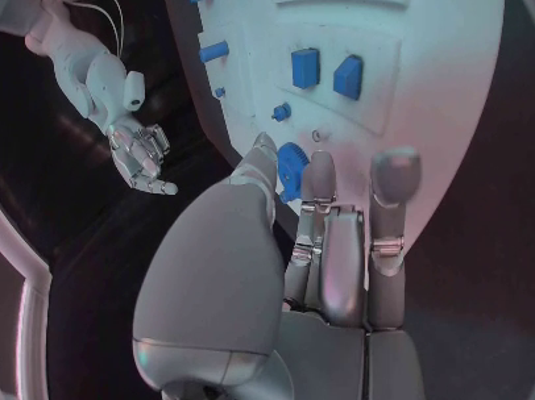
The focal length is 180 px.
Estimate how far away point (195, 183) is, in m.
0.90
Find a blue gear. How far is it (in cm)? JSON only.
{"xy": [291, 158], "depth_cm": 19.4}
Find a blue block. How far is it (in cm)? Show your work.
Location: (305, 61)
Opposite edges: (304, 49), (307, 87)
Size in pixels = sqrt((307 - 304)^2 + (87 - 49)^2) = 38 px
Real size: about 2.3 cm
Depth = focal length * real size / size in pixels = 180 * 2.3 / 38 = 10.9 cm
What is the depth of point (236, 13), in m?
0.17
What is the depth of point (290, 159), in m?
0.20
